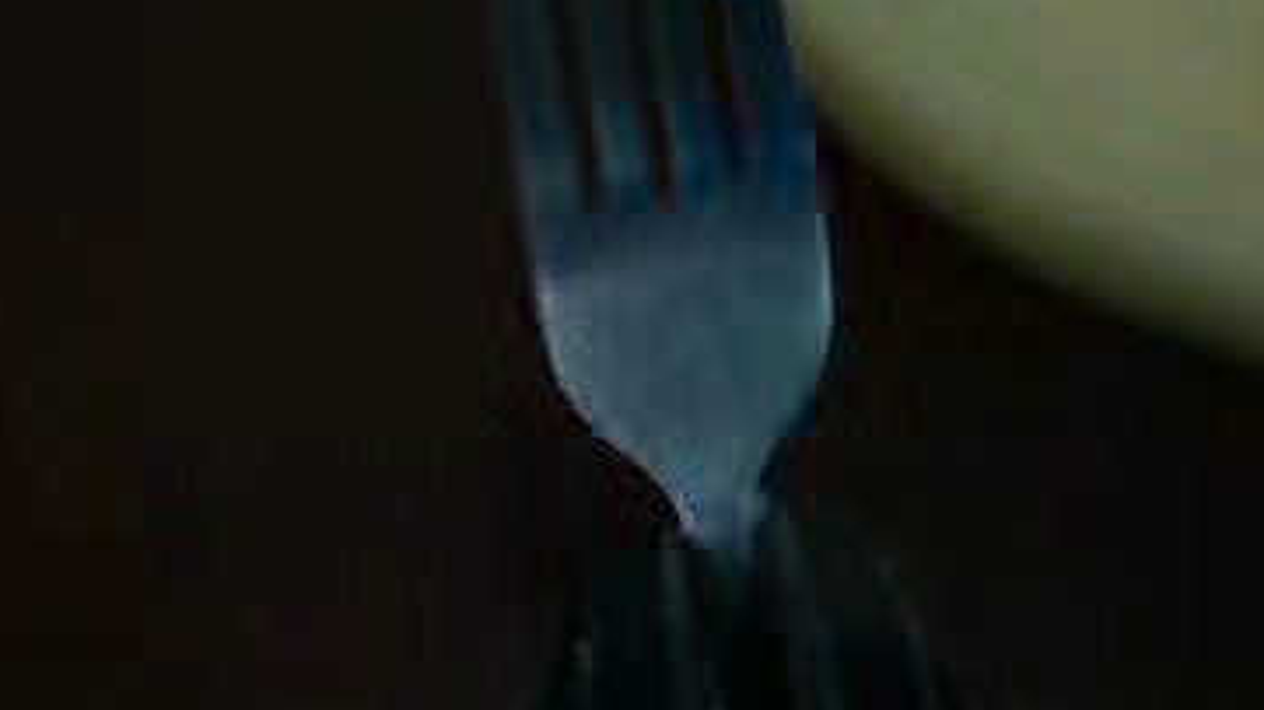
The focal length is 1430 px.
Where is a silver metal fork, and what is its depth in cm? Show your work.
Location: (674, 222)
Edge pixels: (513, 143), (803, 93)
Size in pixels = sqrt((803 - 513)^2 + (143 - 93)^2) = 294 px
True size: about 2.5 cm
Distance from the camera = focal length * true size / size in pixels = 1430 * 2.5 / 294 = 12.2 cm
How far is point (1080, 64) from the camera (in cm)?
19.5
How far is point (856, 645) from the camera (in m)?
0.082
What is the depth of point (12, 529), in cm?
16.8
